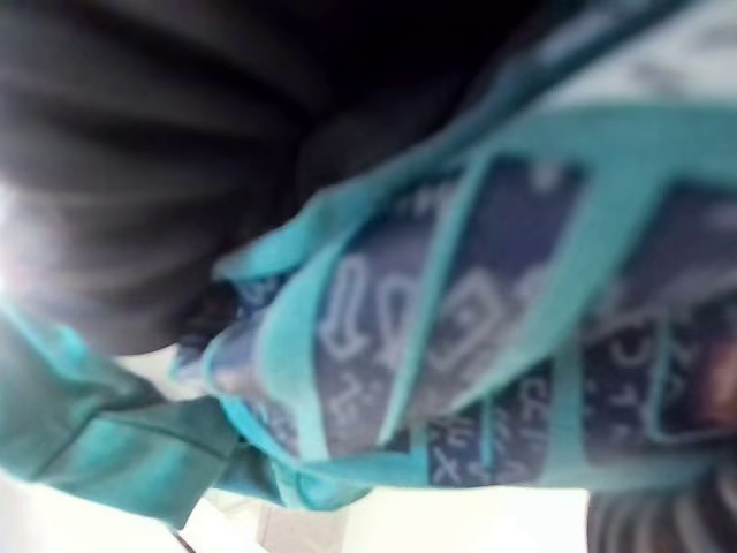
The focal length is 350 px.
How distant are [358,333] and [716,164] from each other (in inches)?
3.19

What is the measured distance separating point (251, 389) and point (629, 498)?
0.070m

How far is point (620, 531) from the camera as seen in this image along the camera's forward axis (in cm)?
5.8

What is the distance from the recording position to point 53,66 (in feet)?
0.133

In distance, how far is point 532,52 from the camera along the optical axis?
0.073 meters

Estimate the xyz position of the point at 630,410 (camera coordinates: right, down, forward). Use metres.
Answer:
(0.041, 0.018, 0.053)

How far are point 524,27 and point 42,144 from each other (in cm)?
7.5

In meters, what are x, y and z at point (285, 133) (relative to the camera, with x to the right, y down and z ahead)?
(-0.013, -0.028, 0.061)

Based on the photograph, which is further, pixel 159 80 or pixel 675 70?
pixel 675 70

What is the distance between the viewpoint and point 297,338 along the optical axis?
0.064 metres

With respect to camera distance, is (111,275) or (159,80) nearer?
(159,80)

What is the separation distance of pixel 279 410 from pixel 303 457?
0.051 ft

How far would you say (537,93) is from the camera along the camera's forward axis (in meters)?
0.086

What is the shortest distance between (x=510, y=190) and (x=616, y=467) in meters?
0.048

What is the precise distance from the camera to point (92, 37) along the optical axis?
0.039 m

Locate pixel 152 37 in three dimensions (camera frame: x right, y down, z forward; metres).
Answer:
(-0.024, -0.030, 0.040)

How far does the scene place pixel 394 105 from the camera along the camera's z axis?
0.061m

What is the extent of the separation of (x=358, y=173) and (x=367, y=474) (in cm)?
6.4

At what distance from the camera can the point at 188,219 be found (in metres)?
0.065

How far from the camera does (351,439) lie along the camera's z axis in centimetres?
7.3
